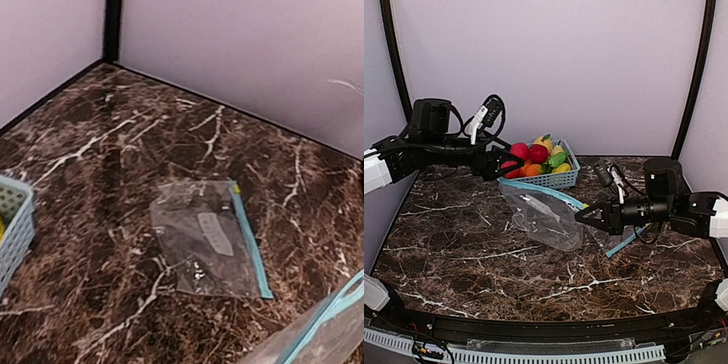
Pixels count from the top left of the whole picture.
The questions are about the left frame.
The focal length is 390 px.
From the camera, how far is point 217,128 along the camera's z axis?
715 mm

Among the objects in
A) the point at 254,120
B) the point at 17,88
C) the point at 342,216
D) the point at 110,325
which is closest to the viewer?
the point at 110,325

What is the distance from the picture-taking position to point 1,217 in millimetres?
491

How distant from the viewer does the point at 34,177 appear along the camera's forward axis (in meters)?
0.57

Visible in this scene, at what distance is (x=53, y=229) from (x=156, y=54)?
0.52 m

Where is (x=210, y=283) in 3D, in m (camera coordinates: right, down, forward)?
(0.034, 0.124, 0.459)

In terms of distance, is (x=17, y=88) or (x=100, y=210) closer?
(x=100, y=210)

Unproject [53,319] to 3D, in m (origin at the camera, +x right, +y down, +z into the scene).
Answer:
(-0.152, 0.162, 0.419)

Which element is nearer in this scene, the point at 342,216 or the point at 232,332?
the point at 232,332

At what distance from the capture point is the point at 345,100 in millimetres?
719

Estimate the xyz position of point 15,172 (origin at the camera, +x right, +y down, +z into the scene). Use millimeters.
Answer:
(-264, -14, 572)

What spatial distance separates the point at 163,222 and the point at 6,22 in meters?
0.42

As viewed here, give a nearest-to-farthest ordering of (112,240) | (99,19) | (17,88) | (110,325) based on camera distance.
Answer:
(110,325), (112,240), (17,88), (99,19)

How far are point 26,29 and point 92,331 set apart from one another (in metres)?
0.51

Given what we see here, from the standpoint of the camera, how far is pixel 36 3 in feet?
1.98

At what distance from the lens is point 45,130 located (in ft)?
2.13

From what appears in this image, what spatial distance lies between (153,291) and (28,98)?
18.13 inches

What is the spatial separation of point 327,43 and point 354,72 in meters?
0.08

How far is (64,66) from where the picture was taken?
0.77m

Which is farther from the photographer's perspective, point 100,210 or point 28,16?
point 28,16

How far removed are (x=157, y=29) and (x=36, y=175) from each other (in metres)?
0.45

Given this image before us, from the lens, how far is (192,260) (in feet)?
1.57

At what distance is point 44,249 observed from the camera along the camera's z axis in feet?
1.59
